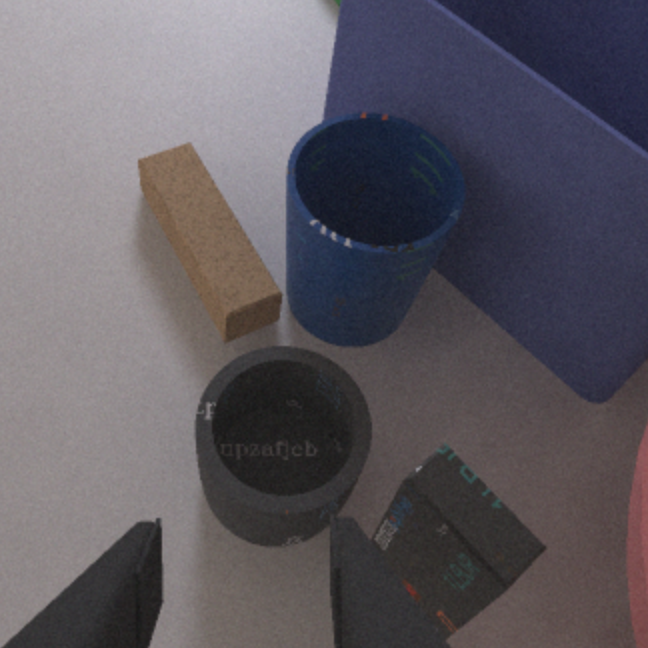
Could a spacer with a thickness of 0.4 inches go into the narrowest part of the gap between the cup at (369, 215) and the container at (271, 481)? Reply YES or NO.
YES
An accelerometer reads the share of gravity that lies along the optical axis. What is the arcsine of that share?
60 degrees
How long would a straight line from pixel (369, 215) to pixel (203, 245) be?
2.1 inches
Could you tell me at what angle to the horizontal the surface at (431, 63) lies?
90 degrees
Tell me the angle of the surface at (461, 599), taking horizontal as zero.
90 degrees
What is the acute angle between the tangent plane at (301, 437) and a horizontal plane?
0 degrees
